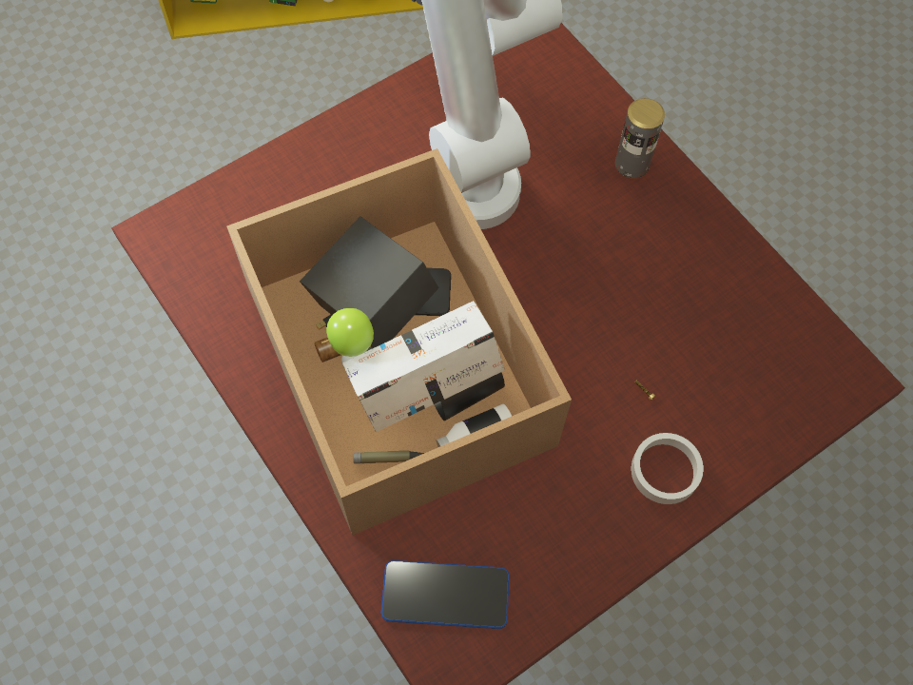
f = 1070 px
Question: Depth reading at the surface at column 362, row 21 (meters)?
Answer: Around 2.69 meters.

Question: Check: the can seen at column 639, row 137 nearer than 0.8 meters to camera?
Answer: No.

Question: what is distance of the surface at column 443, row 373 to the camera
Answer in meters.
Answer: Around 1.35 meters.

Question: Compare the depth of the box seen at column 424, row 365 and the surface at column 285, row 303. Which is farther?
Answer: The surface at column 285, row 303.

Question: If you stretched a string from the can seen at column 639, row 137 straight to the box seen at column 424, row 365, how long would it be (meters)?
Answer: Around 0.49 meters.

Question: Are the camera and the surface at column 454, row 622 separated by more than 0.9 meters?
Answer: Yes.

Question: What's the depth to the surface at column 369, row 227 (meters)?
Answer: Around 1.46 meters.

